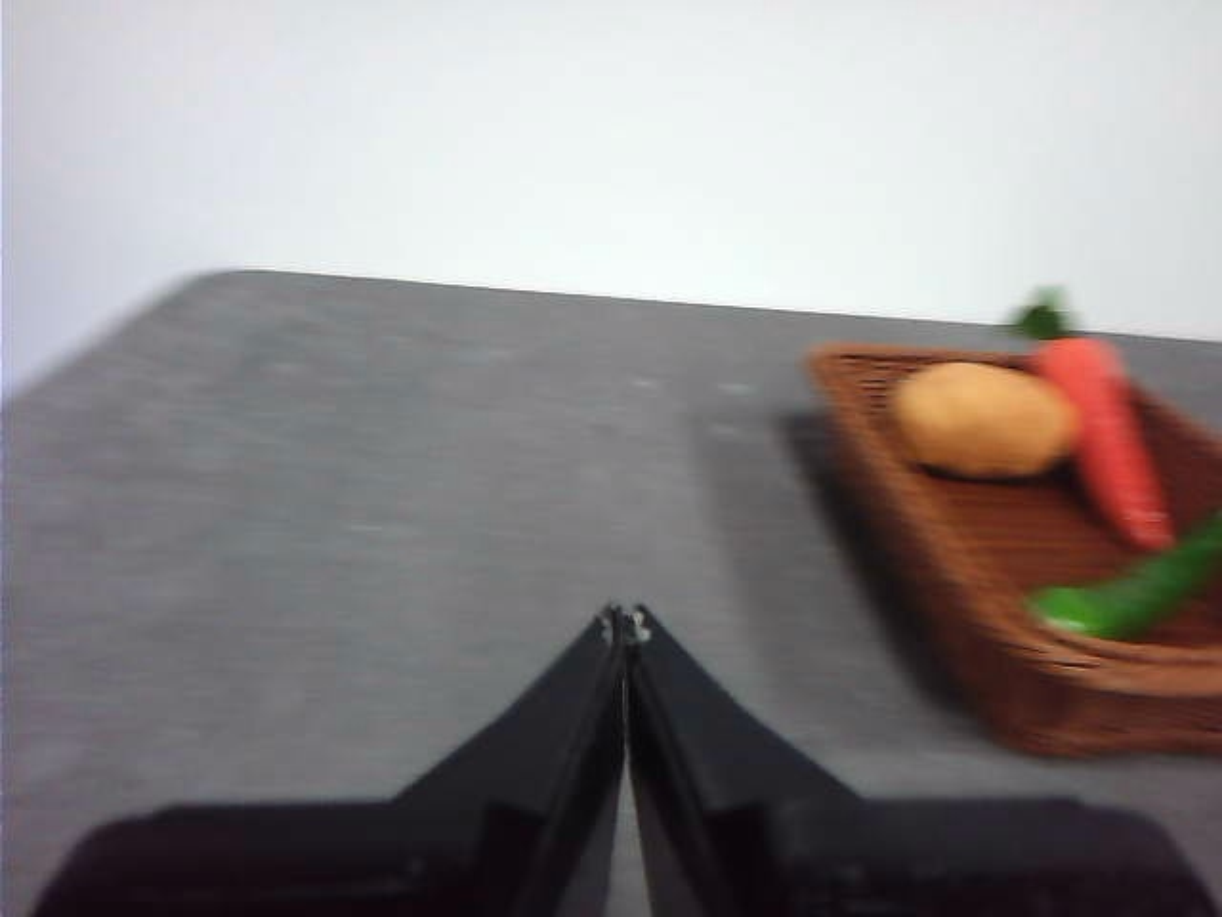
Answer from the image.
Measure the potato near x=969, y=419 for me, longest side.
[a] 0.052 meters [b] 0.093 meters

b

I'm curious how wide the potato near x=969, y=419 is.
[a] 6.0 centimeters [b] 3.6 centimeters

a

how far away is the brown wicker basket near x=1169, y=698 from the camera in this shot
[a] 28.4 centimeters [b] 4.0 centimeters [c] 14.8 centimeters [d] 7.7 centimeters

a

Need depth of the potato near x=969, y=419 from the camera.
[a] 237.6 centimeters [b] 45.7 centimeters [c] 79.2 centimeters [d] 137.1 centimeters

b

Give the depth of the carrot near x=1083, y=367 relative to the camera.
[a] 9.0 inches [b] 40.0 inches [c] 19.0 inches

c

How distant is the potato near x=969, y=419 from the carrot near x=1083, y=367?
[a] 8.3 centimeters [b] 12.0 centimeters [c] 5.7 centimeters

a

